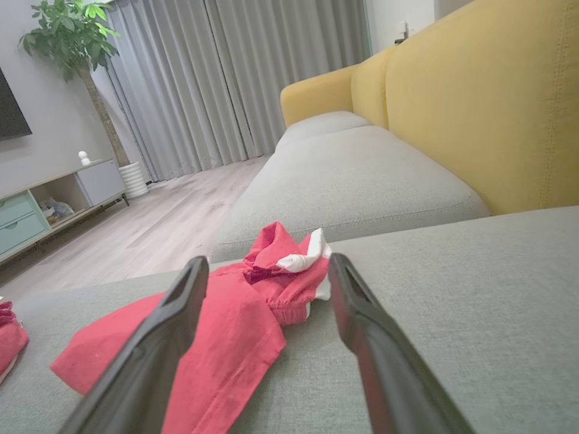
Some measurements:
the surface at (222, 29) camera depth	326.6 centimeters
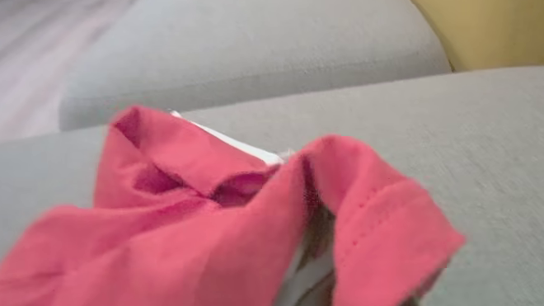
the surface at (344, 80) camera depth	53.8 centimeters
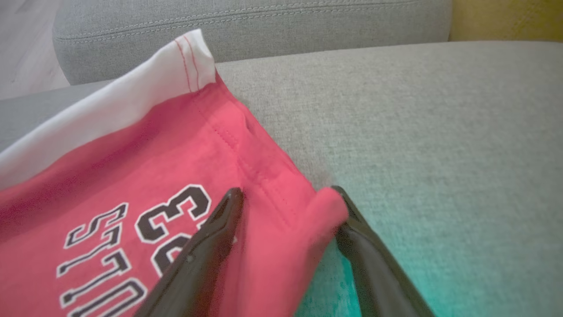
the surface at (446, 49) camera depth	13.7 centimeters
